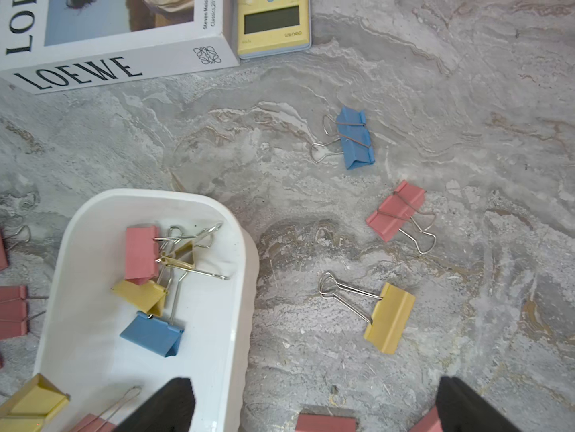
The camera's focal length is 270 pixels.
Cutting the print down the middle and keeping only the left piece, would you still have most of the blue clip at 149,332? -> yes
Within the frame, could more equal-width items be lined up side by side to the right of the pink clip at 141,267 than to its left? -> yes
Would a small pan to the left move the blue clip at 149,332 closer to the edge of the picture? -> no
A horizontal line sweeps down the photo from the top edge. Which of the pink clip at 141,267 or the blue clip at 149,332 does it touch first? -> the pink clip
